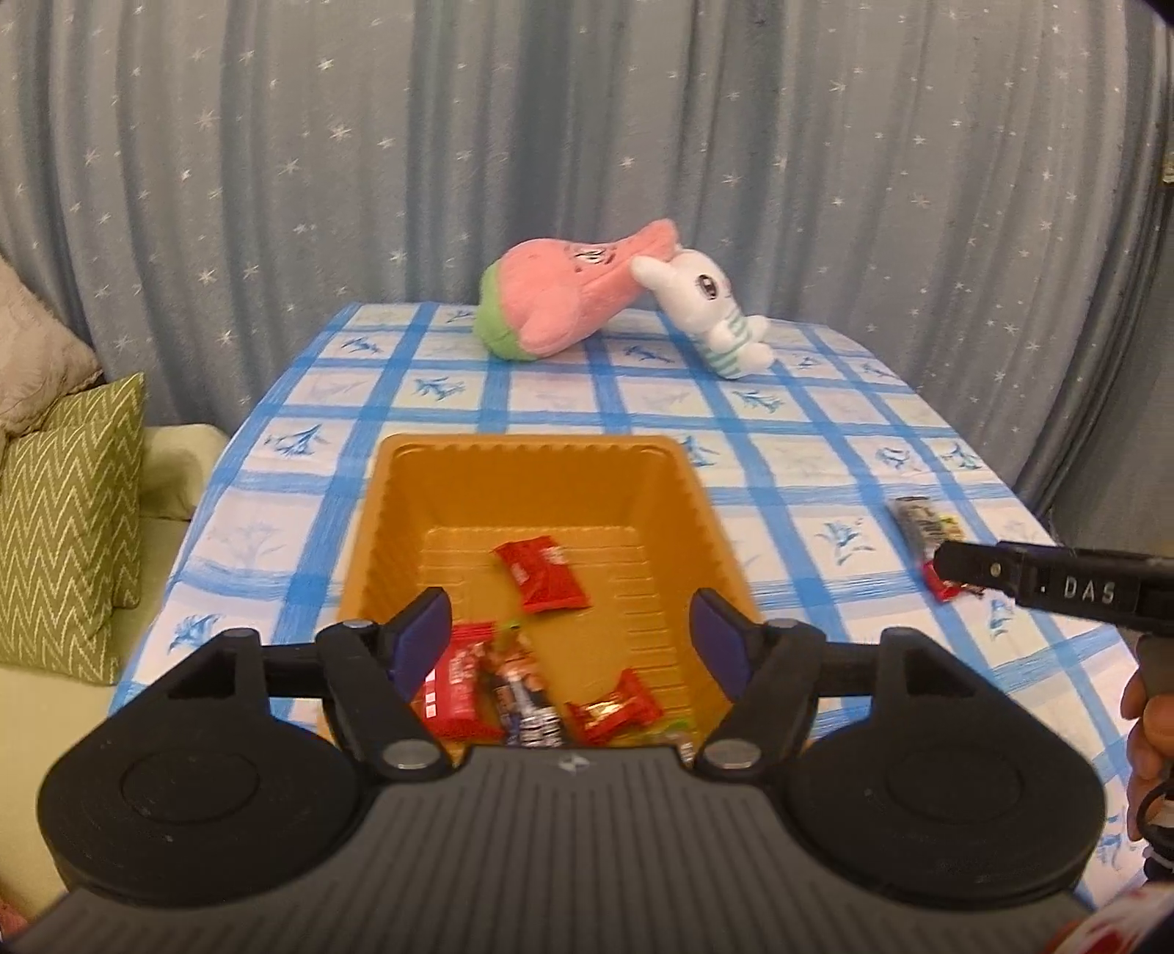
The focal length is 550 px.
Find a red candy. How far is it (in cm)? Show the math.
Location: (540, 571)
Opposite edges: (519, 588), (567, 565)
Span in the image = sqrt((567 - 519)**2 + (588 - 565)**2) = 53 px
Physical span ~ 3.4 cm
Distance from the camera = focal length * physical span / span in the image = 550 * 3.4 / 53 = 35.3 cm
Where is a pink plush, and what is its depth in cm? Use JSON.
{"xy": [548, 293], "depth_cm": 55.9}
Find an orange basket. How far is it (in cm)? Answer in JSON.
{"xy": [625, 505], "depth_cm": 40.7}
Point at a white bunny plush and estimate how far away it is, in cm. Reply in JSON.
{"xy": [690, 289], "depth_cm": 55.6}
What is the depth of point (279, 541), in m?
0.364
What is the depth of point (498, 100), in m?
0.656
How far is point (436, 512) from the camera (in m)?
0.388
